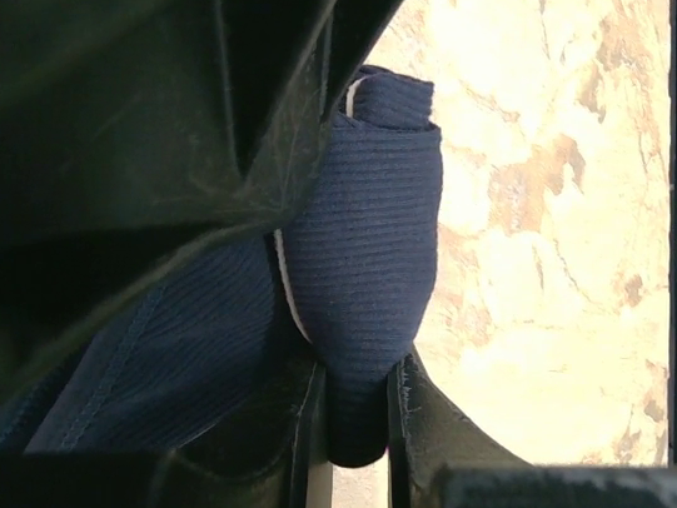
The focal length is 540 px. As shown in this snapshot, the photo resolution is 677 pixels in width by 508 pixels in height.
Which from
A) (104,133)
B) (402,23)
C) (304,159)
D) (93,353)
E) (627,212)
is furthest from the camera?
(627,212)

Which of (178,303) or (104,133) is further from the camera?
(178,303)

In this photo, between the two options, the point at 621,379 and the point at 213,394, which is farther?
the point at 621,379

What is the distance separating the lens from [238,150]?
0.230 ft

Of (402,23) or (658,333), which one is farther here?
(658,333)

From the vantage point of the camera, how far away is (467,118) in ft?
0.562

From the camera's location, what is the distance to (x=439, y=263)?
17.3cm

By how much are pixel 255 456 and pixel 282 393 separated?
2.7 centimetres

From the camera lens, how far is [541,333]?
7.61 inches

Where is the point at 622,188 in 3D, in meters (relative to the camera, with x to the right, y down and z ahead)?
(0.113, -0.026, 0.204)

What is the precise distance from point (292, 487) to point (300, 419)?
1.6cm

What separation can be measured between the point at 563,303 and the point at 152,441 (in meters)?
0.146

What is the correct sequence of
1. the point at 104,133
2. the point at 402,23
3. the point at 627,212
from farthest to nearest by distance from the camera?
the point at 627,212 → the point at 402,23 → the point at 104,133

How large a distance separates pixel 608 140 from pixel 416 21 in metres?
0.093

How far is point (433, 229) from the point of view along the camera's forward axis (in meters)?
0.120

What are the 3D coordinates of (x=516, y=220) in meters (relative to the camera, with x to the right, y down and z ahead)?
(0.062, -0.012, 0.183)

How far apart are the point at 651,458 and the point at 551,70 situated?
180mm

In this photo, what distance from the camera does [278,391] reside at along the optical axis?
9.7 cm

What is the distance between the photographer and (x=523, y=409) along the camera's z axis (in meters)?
0.194

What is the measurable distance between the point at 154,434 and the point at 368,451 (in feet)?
0.165

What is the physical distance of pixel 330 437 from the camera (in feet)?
0.383

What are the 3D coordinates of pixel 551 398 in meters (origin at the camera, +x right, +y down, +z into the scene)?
(0.081, 0.055, 0.199)

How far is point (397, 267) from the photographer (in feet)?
0.377
